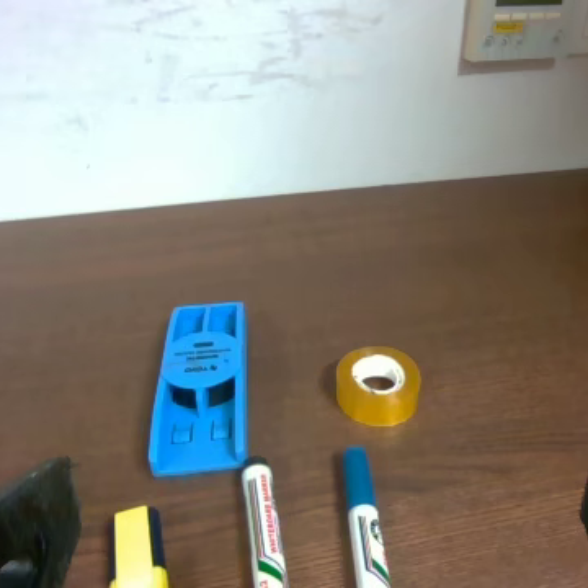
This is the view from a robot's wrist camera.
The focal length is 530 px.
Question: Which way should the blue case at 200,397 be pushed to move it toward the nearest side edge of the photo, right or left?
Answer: Left

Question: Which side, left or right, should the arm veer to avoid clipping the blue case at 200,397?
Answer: Right

